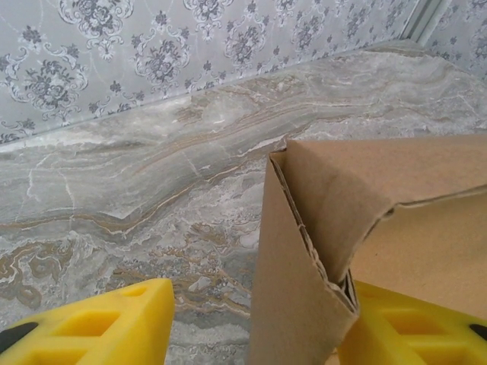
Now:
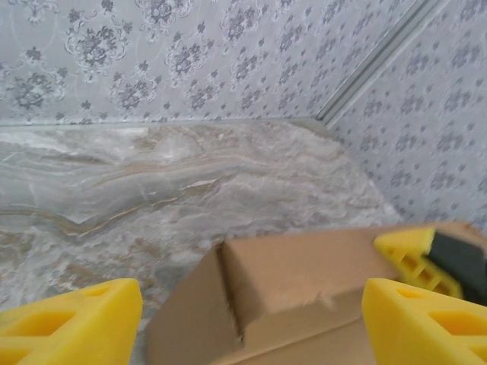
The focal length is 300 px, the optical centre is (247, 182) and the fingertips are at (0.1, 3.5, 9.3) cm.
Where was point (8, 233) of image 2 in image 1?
[46, 243]
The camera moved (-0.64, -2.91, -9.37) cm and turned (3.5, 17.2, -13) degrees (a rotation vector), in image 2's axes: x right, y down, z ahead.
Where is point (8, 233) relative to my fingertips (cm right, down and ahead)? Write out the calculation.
Match in image 1: (46, 243)
Lens distortion: small
Corrected for the turn = (46, 243) rotated by (-3.5, -17.2, 13) degrees = (-143, 210)
Disparity in x = -143 − 8 = -151 px
Pixels from centre = -143 − 247 = -390 px
Depth = (focal length × move right − pixels from centre × move ahead) / disparity = (300 × (-0.64) − (-390) × (-9.37)) / (-151) = (-192 − 3654.3) / (-151) = -3846.3 / (-151) = 25.5 cm
Right of the camera ≈ -20.6 cm
Down from the camera ≈ 4.4 cm
From the fingertips = (right, down, depth) − fingertips = (-20.6, 4.4, 25.5) − (0.1, 3.5, 9.3) = (-20.7, 0.9, 16.2) cm
Would the fingertips close on that exact spot? no
